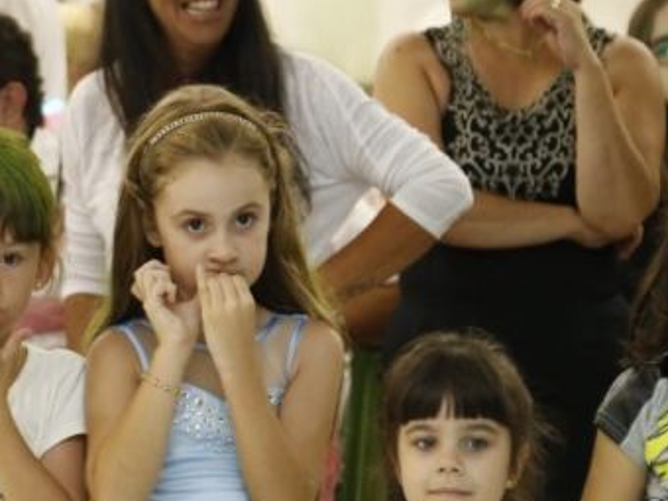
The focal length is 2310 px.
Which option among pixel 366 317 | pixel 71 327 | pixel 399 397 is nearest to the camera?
pixel 399 397

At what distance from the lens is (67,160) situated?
352cm

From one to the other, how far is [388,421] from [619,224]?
3.16ft

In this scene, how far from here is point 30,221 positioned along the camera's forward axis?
2903 mm

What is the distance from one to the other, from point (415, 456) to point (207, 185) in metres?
0.43

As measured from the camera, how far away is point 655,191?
12.3 ft

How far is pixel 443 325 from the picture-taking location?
3754mm

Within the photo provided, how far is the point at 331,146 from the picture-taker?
3.57m

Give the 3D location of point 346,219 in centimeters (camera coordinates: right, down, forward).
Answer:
(2, -5, 370)

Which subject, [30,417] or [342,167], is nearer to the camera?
[30,417]

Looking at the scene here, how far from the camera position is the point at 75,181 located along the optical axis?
351 cm

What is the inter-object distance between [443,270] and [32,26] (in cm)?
177

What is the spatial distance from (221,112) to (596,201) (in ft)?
2.89

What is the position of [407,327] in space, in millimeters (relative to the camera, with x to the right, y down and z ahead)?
(120, 125, 3776)

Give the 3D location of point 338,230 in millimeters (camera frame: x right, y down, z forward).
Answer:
(8, -31, 3690)

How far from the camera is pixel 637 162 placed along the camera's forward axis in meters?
3.68

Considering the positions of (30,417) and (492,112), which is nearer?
(30,417)

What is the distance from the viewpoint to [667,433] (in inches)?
114

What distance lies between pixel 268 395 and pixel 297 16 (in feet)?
24.2

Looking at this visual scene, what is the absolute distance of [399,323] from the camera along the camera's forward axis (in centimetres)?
380

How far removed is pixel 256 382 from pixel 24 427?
31 cm

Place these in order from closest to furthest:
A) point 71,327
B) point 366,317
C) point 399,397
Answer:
point 399,397 → point 71,327 → point 366,317

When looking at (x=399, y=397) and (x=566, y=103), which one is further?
(x=566, y=103)
